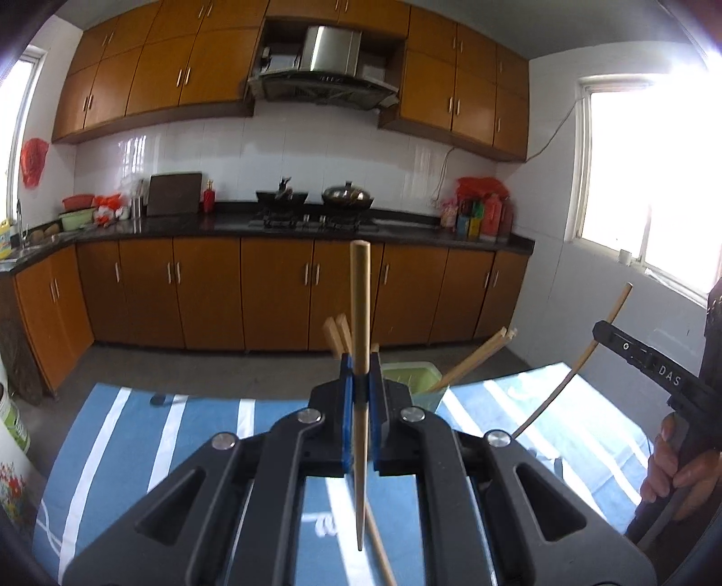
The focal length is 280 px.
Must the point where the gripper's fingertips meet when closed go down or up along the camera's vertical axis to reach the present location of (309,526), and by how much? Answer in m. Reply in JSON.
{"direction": "down", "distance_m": 0.251}

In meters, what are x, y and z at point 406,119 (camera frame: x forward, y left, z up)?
(1.411, -0.274, 1.047)

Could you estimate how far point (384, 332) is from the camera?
1680 millimetres

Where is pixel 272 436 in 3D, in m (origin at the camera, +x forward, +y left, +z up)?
(0.067, 0.024, -0.040)

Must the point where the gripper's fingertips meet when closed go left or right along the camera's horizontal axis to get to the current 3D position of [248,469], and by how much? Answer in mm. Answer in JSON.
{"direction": "left", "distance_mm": 32}

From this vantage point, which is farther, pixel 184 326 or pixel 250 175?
pixel 250 175

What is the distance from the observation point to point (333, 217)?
158.1 centimetres

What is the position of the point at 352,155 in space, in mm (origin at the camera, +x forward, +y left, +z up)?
(1753, 58, 959)

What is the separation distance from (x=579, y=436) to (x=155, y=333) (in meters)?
1.898

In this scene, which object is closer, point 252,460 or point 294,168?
point 252,460

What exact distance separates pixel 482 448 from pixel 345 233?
4.525 ft

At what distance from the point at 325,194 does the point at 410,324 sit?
3.097ft

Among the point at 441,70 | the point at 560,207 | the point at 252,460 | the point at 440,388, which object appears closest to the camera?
the point at 252,460

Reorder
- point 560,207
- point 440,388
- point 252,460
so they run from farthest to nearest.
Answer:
point 560,207 → point 440,388 → point 252,460

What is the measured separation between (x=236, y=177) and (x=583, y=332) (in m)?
2.466

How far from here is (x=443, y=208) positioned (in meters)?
2.030

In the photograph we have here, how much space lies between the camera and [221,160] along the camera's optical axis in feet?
5.039

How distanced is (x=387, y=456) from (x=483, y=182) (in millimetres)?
2265

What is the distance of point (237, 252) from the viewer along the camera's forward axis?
4.170 ft

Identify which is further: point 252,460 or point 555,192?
point 555,192

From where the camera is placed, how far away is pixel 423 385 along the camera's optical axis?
37.5cm

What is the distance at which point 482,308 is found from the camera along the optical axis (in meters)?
1.814

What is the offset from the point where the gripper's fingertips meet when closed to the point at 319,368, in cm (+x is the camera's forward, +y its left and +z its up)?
(141.2, 23.4, -39.2)

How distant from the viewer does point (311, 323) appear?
152.9 centimetres

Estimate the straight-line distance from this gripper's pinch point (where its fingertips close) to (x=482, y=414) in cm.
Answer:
46.8

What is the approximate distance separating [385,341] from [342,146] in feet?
4.385

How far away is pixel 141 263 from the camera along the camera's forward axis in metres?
1.131
